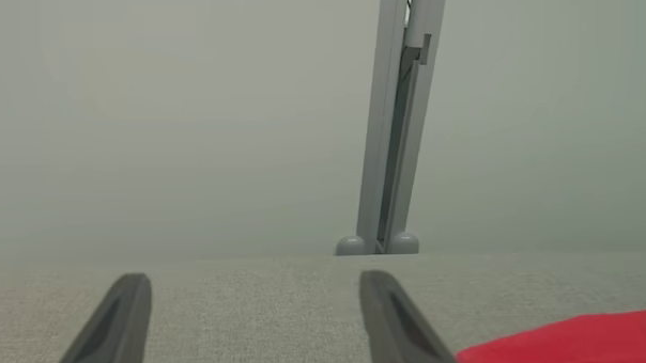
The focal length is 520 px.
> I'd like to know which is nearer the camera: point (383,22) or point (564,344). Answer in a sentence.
Point (564,344) is the nearer one.
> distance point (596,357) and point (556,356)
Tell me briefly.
2.0 centimeters or so.
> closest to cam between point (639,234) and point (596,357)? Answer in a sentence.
That would be point (596,357).
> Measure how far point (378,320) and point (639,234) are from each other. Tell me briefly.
Roughly 83.0 centimeters.
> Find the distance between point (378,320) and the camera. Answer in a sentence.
The camera is 9.4 centimeters from point (378,320).
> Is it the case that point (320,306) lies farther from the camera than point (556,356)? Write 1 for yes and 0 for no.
1
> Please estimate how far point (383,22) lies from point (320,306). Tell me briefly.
Just about 39.9 centimeters.
